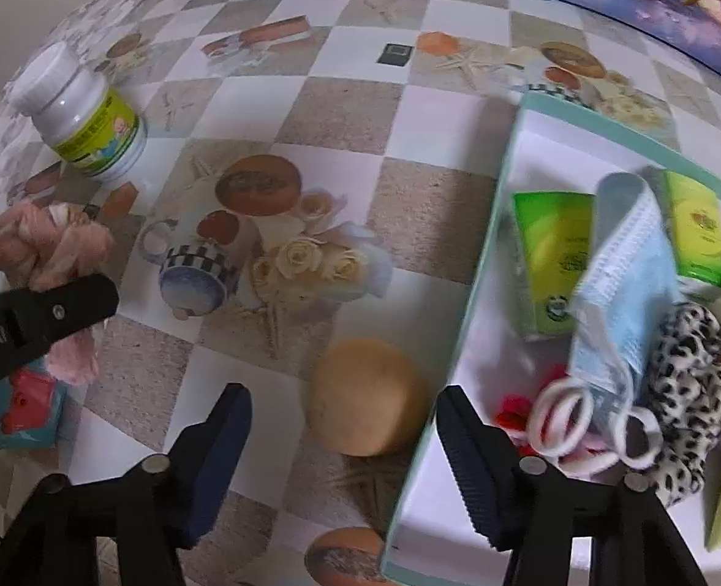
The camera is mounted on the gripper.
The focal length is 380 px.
Question: Which is nearer to us in this shot, pixel (x=502, y=134) or pixel (x=42, y=244)? Use a full sentence.
Answer: Of pixel (x=502, y=134) and pixel (x=42, y=244), the lower depth value goes to pixel (x=42, y=244).

Question: Estimate how far from the lens pixel (x=173, y=176) is. Round it. Tell me briefly.
Answer: Judging by eye, pixel (x=173, y=176) is 21 cm from the camera.

Question: Which is the more distant of pixel (x=437, y=56) and pixel (x=615, y=259)? Use a full sentence.
Answer: Between pixel (x=437, y=56) and pixel (x=615, y=259), the one lying at greater depth is pixel (x=437, y=56).

Question: How far is pixel (x=498, y=219) located from pixel (x=42, y=244)? Round it. Tell me briefly.
Answer: The distance of pixel (x=498, y=219) from pixel (x=42, y=244) is about 20 cm.

Question: How far away does pixel (x=498, y=219) sit from the point where this was shot? Round it. Tell me briefly.
Answer: The range from the camera to pixel (x=498, y=219) is 17 cm.

